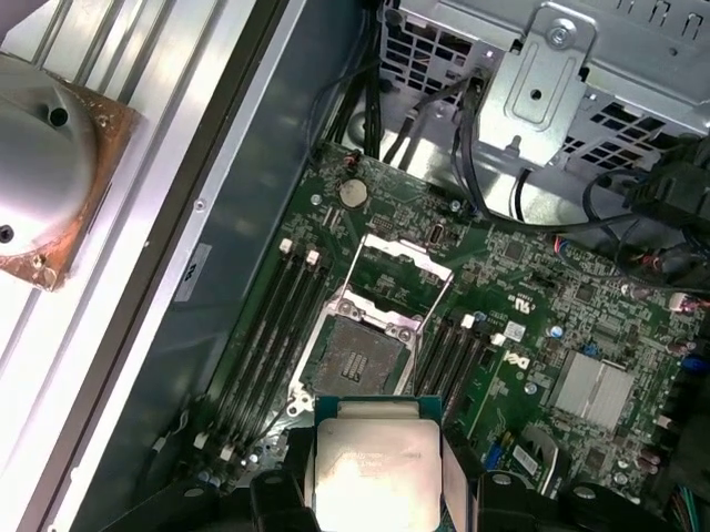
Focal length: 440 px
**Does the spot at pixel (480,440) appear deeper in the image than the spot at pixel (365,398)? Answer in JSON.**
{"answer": true}

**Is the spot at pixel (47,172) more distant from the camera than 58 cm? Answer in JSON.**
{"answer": false}

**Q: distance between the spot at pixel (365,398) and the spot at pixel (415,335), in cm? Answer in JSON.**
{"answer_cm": 16}

